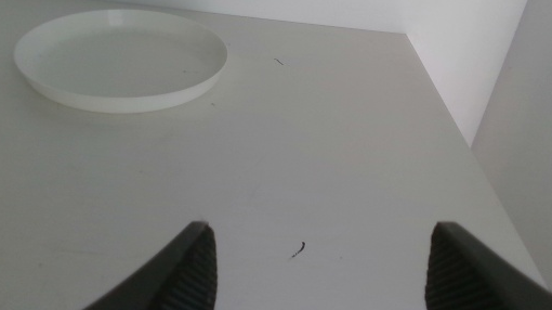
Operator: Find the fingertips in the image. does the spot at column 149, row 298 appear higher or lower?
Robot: lower
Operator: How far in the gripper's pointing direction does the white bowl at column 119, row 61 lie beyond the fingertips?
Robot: 14.6 inches
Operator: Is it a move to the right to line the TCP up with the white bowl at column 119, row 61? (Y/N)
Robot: N
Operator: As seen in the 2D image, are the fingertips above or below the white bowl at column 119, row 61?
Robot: below
